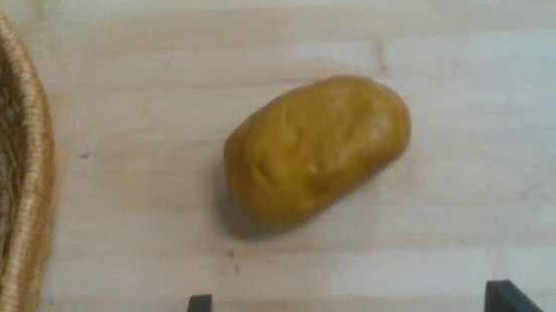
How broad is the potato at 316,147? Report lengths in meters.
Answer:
about 0.054 meters
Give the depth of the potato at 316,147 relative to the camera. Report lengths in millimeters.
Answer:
about 270 millimeters
